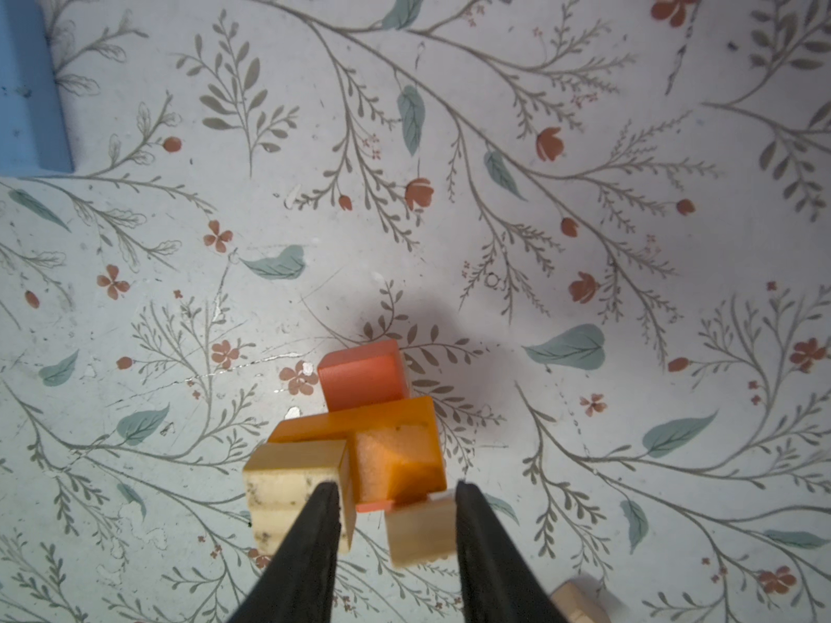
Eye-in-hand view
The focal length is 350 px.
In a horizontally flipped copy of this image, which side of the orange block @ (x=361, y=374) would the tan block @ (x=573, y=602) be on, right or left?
left
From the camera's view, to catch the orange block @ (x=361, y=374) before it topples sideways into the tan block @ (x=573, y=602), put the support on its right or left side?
right
